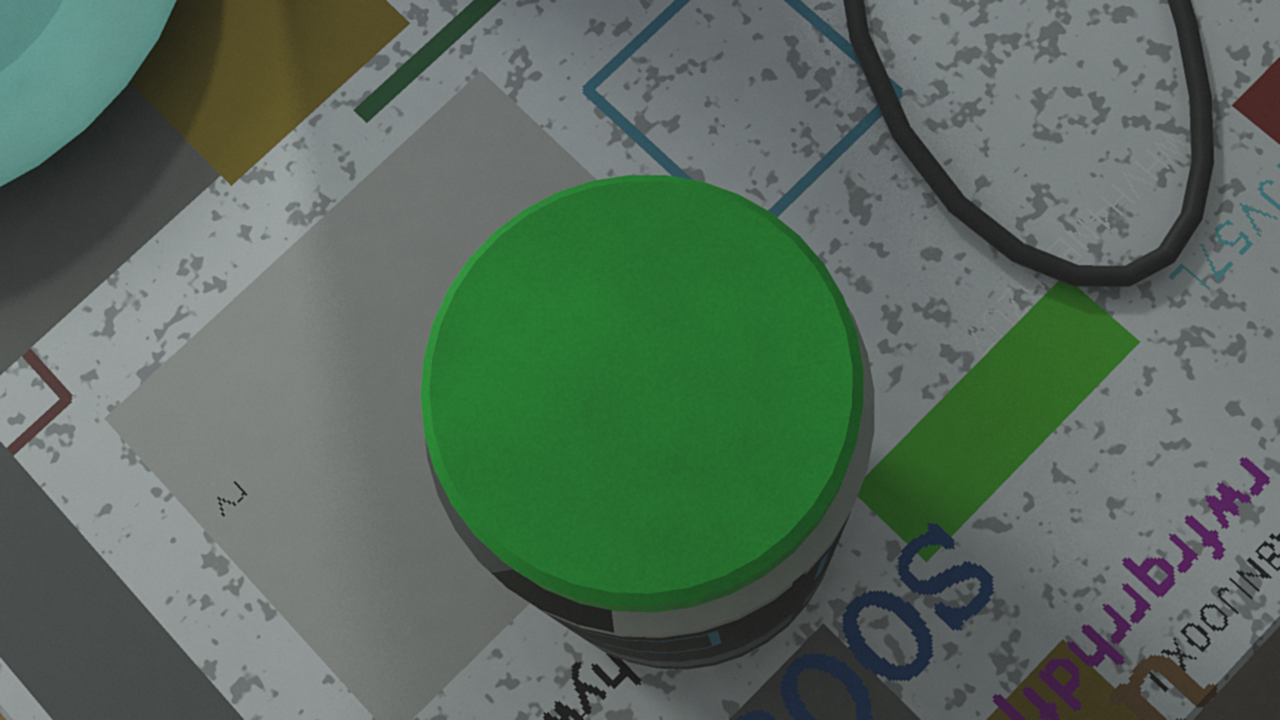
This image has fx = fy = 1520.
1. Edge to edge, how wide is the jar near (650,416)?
8.2 centimetres, roughly.
